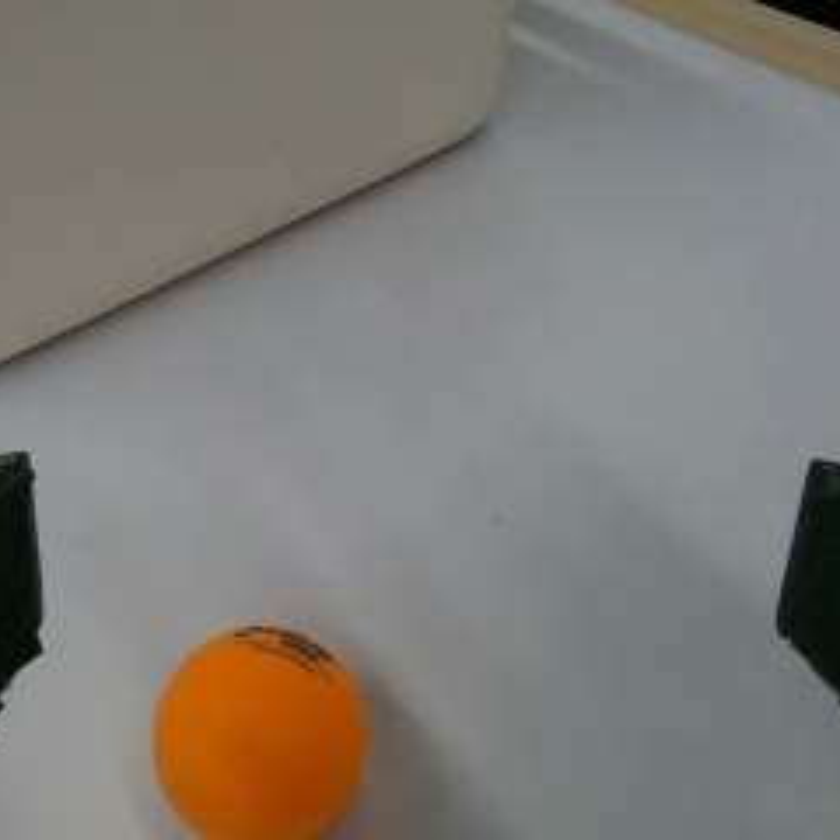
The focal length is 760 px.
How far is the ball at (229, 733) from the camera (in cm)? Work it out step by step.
Physical size ≈ 3.9 cm
Edges: (152, 733), (365, 733)
Size in the image = 365 − 152 = 213 px
Depth = focal length × physical size / size in the image = 760 × 3.9 / 213 = 13.9 cm
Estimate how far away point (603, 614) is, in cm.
17.6
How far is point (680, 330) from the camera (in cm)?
23.0
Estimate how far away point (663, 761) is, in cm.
15.5
